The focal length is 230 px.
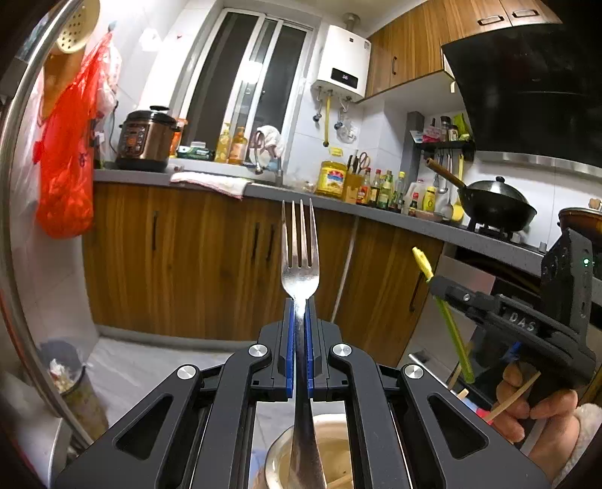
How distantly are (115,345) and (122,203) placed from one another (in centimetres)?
67.8

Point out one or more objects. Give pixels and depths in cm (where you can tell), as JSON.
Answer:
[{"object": "cup", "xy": [331, 457]}, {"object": "steel fork", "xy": [300, 263], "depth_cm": 15.4}]

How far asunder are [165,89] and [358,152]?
1.27 metres

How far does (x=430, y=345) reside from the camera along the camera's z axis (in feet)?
1.88

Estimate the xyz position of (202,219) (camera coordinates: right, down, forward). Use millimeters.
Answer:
(-368, -107, 805)

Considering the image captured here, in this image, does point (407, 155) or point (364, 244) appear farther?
point (407, 155)

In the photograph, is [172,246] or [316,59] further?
[316,59]

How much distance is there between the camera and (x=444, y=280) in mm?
169

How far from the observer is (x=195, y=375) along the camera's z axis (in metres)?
0.06

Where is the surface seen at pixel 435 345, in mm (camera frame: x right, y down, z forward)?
(392, 282, 555)

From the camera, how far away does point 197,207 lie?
787 mm

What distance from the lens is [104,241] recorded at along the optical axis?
2.219ft

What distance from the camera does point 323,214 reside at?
966 mm

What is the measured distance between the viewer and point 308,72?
129.1cm

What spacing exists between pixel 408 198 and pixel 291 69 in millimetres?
1284

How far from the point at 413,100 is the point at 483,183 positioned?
82.9cm

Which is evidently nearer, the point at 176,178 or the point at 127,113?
the point at 176,178

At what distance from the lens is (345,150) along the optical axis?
1439 mm
